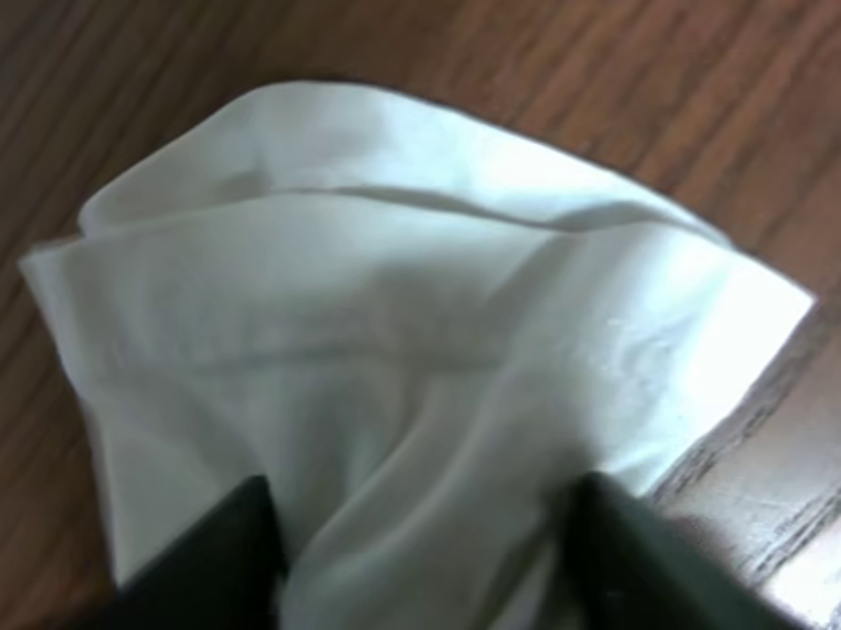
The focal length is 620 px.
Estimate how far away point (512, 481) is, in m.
0.088
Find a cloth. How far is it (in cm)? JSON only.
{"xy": [382, 311], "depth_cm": 9.1}
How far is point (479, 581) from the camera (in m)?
0.089
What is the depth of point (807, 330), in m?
0.094
